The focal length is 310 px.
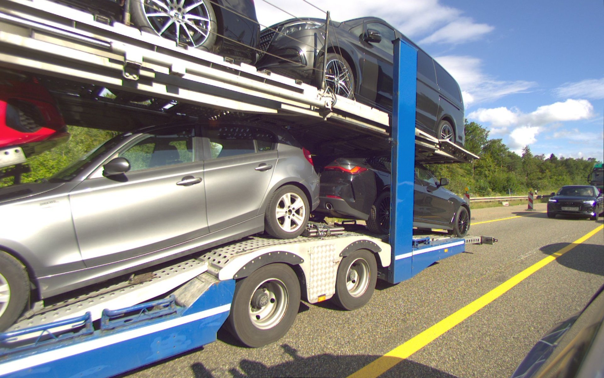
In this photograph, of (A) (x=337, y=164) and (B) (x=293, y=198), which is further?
(A) (x=337, y=164)

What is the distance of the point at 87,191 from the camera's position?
244 cm

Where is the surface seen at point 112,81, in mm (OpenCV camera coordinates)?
(-1356, -728, 2280)

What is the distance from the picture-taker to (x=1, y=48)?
190cm

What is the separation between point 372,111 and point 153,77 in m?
2.79

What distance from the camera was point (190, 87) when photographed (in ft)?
8.73

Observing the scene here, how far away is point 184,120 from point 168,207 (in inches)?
94.5

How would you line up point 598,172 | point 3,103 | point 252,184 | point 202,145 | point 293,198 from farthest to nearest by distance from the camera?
point 598,172
point 293,198
point 252,184
point 202,145
point 3,103

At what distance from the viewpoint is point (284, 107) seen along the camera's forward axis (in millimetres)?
3305

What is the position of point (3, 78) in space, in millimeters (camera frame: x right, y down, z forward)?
(-1992, -694, 2116)

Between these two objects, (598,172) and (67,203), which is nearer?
(67,203)

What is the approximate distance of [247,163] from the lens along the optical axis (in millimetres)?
3233

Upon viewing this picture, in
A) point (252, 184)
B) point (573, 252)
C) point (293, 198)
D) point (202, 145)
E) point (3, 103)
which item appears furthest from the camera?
point (573, 252)

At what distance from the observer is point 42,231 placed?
2.14 m

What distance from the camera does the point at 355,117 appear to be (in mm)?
4015

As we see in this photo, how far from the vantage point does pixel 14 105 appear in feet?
6.96

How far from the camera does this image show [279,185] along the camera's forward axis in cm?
347

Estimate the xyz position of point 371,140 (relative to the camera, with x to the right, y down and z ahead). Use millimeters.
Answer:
(1422, -842, 6049)

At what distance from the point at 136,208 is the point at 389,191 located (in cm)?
357

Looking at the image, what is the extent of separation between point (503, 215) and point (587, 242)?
26.7ft

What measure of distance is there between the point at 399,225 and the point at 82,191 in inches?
146

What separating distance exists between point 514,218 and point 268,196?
50.9 ft

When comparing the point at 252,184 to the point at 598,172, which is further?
the point at 598,172
